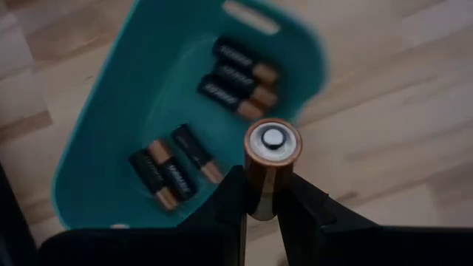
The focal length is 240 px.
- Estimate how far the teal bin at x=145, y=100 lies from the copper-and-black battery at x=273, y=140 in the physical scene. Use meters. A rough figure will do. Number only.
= 0.12
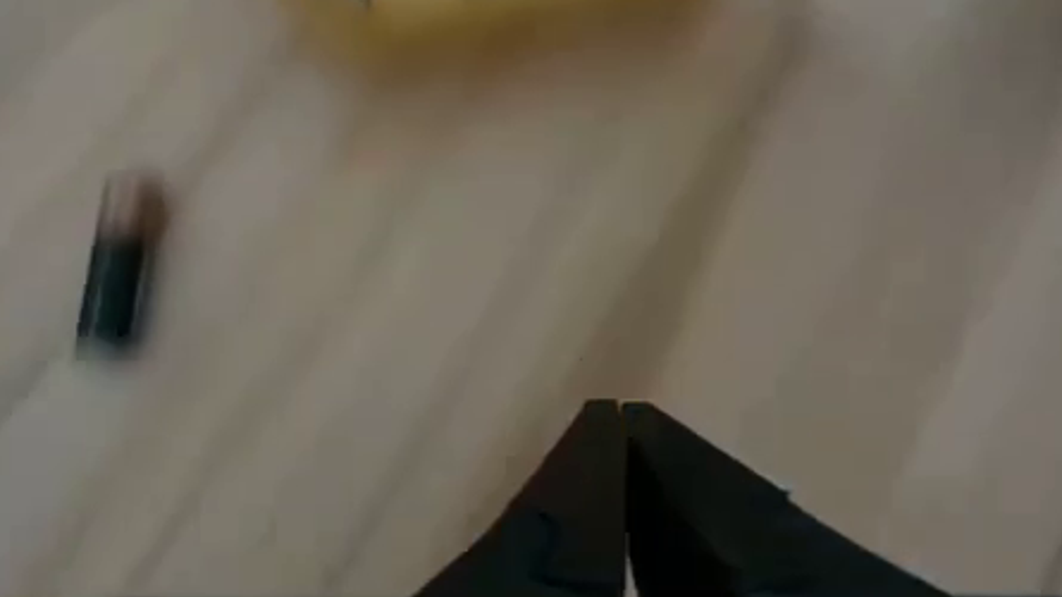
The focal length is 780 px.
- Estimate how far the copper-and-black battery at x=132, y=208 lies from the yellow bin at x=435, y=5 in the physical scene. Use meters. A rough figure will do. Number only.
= 0.10
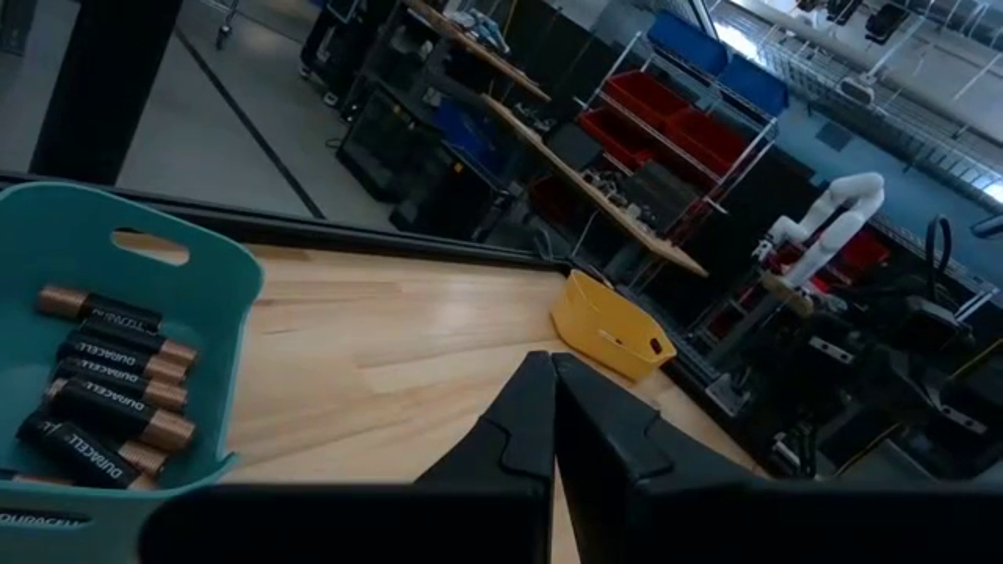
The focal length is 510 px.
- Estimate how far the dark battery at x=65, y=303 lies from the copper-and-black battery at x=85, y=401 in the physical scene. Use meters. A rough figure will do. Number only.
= 0.06
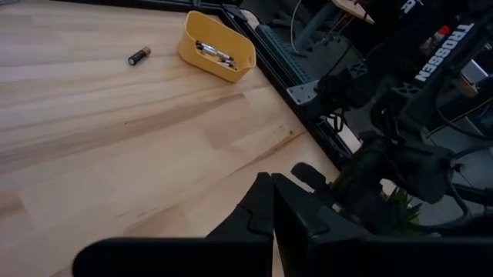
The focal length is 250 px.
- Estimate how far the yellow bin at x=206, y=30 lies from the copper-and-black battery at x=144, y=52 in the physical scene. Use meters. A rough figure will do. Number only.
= 0.15
